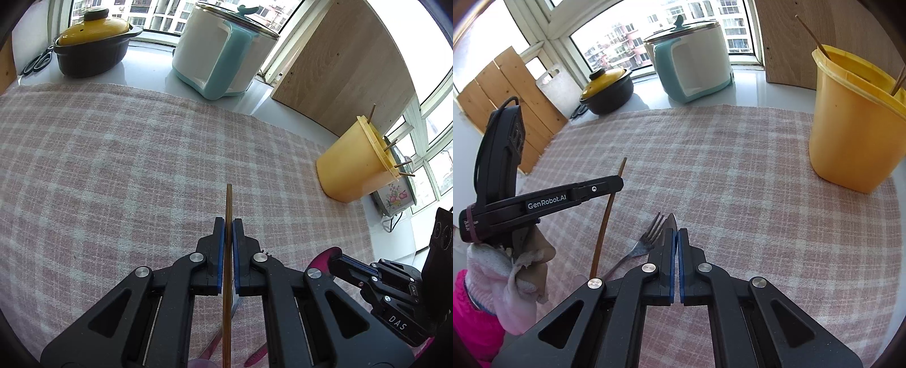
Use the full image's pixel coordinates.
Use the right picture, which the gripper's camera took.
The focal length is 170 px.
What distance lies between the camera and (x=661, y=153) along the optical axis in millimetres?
271

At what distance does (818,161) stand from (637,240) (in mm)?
244

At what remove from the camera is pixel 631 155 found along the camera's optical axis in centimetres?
29.2

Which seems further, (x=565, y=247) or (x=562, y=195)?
(x=565, y=247)

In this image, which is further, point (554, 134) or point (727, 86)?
point (554, 134)

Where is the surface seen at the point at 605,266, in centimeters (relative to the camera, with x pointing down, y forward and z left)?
(10.2, 19.9, 9.2)

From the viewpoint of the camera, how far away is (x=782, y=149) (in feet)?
0.671

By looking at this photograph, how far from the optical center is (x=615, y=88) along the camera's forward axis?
37.7cm

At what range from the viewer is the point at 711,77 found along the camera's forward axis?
11.30 inches

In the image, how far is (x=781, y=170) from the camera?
190 mm

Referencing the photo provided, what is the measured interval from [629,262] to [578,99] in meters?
0.695

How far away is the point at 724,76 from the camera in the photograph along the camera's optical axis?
296 mm

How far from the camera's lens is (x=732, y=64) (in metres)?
0.382

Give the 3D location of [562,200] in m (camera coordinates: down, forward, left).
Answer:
(0.009, 0.113, 0.087)

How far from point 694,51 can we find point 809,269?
358mm

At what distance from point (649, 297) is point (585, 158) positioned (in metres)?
0.356
